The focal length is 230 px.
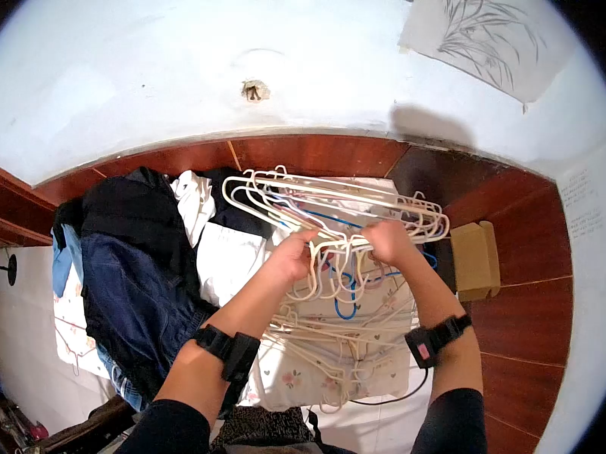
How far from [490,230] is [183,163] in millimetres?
1462

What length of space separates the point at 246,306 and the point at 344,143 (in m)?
0.385

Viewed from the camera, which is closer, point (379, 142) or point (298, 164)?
point (379, 142)

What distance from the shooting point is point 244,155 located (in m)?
0.507

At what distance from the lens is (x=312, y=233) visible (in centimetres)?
43.0

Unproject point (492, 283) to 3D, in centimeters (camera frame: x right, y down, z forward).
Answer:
(104.4, 28.3, 92.9)

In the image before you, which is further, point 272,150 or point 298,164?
point 298,164

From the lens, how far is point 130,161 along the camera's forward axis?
0.473m

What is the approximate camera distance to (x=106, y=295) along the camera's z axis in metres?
0.385

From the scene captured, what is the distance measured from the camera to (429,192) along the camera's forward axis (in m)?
1.227

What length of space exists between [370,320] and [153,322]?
49.2cm

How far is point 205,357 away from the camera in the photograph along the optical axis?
248mm

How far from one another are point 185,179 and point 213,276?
0.840 feet

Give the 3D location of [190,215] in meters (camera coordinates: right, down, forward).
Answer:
(-0.271, -0.030, 0.519)

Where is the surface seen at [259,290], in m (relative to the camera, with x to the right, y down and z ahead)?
(-0.065, 0.096, 0.339)

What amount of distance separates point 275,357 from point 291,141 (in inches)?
19.22

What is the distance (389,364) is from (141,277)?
63.1cm

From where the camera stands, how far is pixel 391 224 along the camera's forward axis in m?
0.425

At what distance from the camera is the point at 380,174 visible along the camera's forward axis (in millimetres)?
619

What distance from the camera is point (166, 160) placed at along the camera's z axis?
49.7cm
